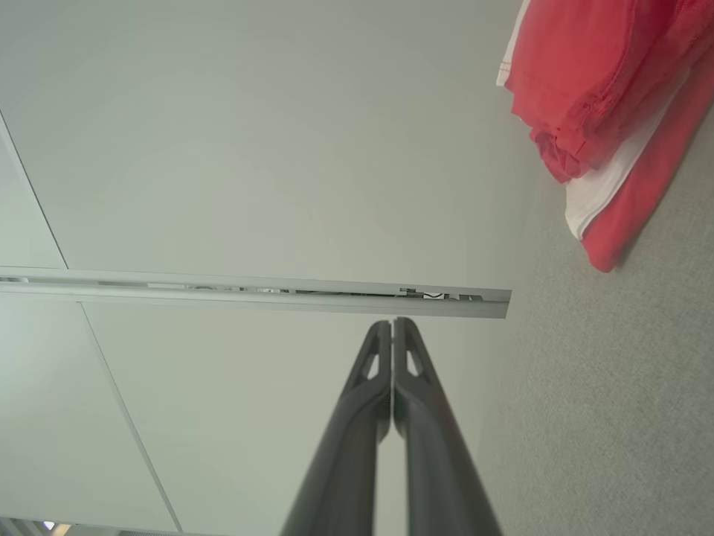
Input: Order the garment seen at <584, 83> and the point at <358, 187> by distance to the camera: which is closest? Answer in a sentence.
Output: Between the garment seen at <584, 83> and the point at <358, 187>, the lens is nearest to the garment seen at <584, 83>.
Input: is the point at <98, 271> nearer to camera compared to the point at <313, 65>
Reply YES or NO.
Output: NO
Input: Between the garment seen at <584, 83> and the point at <306, 243>, what's the distance? Answer in a sentence.
Output: A string stretched from the garment seen at <584, 83> to the point at <306, 243> would measure 599 millimetres.
